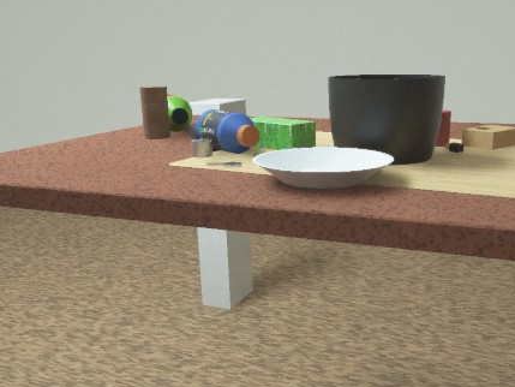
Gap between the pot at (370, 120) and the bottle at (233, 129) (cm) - 10.0 cm
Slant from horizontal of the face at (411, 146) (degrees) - 79 degrees
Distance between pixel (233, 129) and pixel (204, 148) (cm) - 4.9 cm
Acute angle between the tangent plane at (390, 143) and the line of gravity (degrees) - 11 degrees
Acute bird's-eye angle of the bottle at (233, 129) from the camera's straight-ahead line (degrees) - 30 degrees
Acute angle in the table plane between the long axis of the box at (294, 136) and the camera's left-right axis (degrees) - 46 degrees
